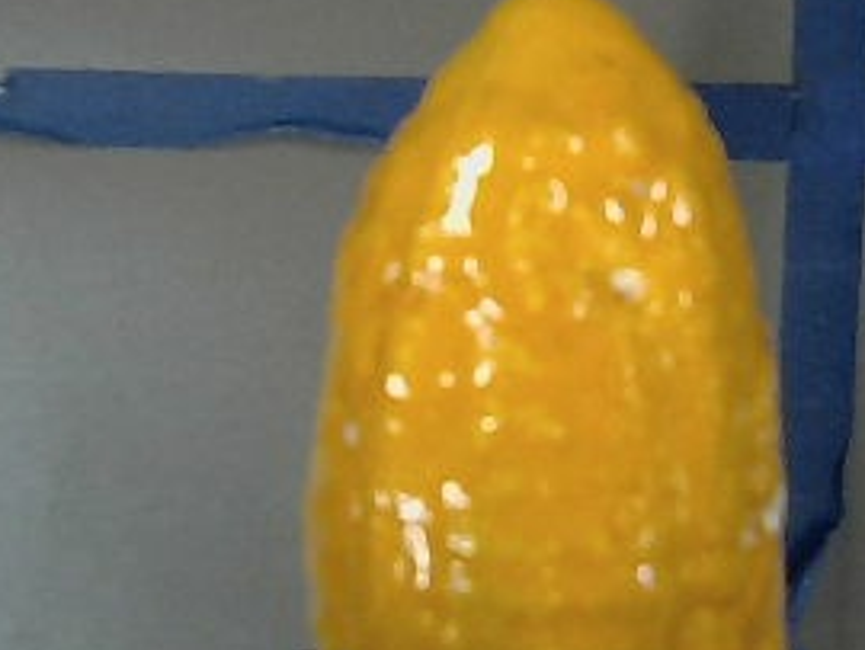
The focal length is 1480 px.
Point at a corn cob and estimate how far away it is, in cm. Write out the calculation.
Position in the image: (543, 513)
Edges: (315, 478), (783, 478)
Apparent size = 783 - 315 = 468 px
Real size: about 4.1 cm
Depth = focal length * real size / apparent size = 1480 * 4.1 / 468 = 13.0 cm
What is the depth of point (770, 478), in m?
0.131
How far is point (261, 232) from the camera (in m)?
0.182
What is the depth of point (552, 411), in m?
0.123
